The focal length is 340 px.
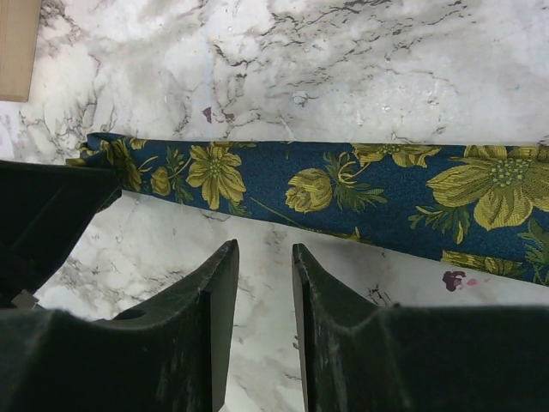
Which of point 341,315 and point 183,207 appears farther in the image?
point 183,207

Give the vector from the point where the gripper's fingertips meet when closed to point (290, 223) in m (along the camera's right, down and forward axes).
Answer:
(0.012, -0.012, 0.012)

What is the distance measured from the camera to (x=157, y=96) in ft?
0.72

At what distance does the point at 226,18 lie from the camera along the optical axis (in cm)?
17.8

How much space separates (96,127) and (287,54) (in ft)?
0.59

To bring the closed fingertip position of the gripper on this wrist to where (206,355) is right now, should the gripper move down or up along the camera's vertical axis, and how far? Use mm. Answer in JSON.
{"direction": "down", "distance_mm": 20}

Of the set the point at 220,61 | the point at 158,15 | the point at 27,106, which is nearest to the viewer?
the point at 220,61

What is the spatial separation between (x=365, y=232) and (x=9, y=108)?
40.3 centimetres

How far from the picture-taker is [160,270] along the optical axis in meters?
0.25

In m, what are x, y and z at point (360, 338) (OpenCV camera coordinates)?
(0.011, 0.017, 0.043)

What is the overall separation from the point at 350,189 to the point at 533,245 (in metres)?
0.07

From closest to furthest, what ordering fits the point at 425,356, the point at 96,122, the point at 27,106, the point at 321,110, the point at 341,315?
the point at 425,356 → the point at 341,315 → the point at 321,110 → the point at 96,122 → the point at 27,106

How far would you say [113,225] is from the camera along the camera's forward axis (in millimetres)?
274

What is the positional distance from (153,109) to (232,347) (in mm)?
165

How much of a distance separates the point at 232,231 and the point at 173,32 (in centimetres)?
12.5

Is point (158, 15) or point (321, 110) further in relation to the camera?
point (158, 15)

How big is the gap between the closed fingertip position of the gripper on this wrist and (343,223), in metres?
0.04

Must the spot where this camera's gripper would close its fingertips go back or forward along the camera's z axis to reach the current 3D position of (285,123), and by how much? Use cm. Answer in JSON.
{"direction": "forward", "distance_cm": 1.9}

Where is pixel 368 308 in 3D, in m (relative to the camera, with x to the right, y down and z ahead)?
(0.021, 0.023, 0.077)

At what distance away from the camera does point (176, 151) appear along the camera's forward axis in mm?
194

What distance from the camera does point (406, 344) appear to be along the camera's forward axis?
1.24 inches

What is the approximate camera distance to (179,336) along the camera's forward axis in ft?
0.22

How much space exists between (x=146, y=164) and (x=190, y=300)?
0.498 feet

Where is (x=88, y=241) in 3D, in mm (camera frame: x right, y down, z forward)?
(-171, 30, 302)

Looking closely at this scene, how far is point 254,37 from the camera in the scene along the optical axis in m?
0.17

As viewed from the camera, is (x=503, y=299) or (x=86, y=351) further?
(x=503, y=299)

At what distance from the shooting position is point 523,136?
0.380 feet
